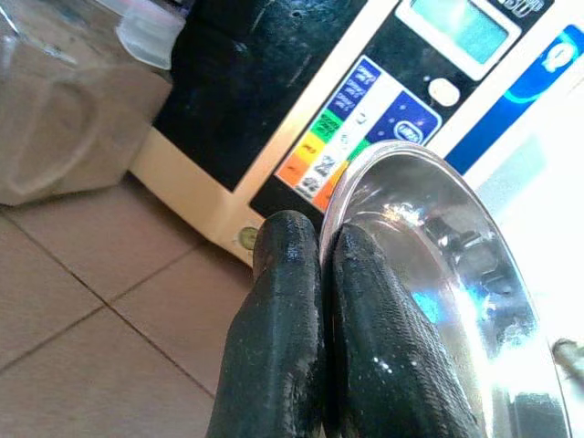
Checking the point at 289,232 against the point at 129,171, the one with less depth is the point at 289,232.
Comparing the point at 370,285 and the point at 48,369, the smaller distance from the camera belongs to the point at 370,285.
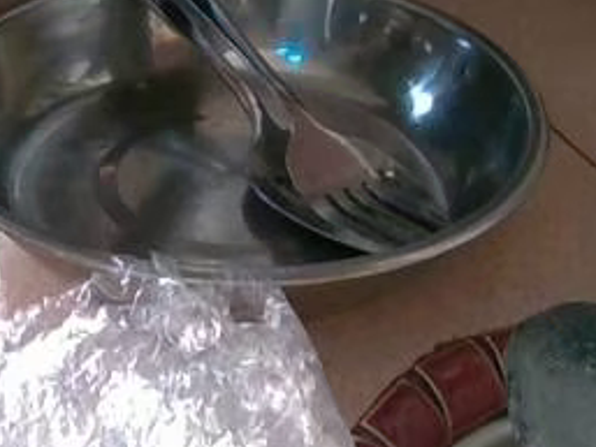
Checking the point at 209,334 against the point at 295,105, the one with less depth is the point at 209,334.
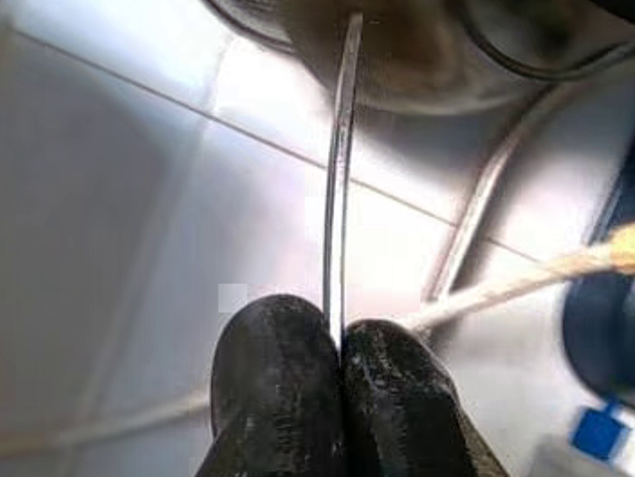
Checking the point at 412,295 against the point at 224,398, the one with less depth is the point at 224,398.
